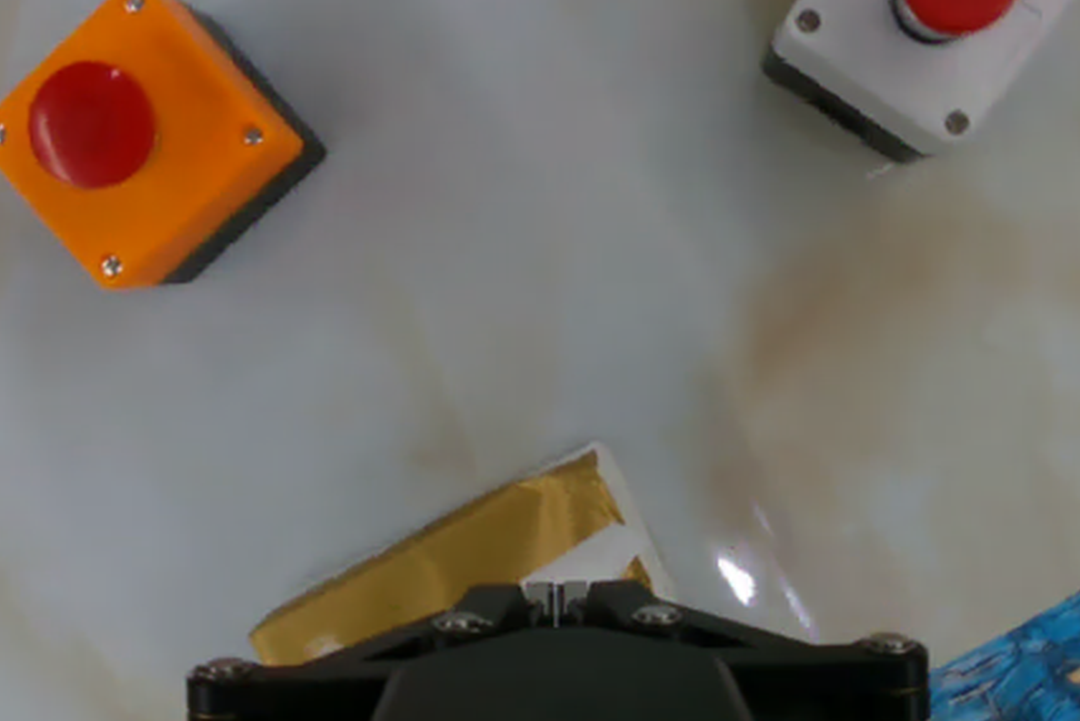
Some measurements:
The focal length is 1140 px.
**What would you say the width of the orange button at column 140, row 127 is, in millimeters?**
39

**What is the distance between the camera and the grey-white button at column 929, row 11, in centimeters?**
34

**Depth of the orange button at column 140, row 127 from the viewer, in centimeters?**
36

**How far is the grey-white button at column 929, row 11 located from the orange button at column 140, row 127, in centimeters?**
25

